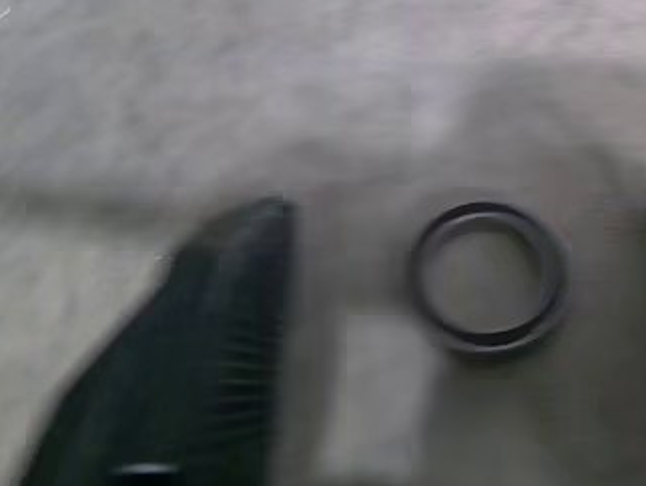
Query: Is the distance from the camera to pixel (221, 360) greater than the distance to pixel (193, 163)?
Result: no
Query: hey which is further back, pixel (378, 296) or pixel (384, 9)
Result: pixel (384, 9)
Query: How far away from the viewer does pixel (512, 55) sit in cm? Digits only.
Result: 11.9
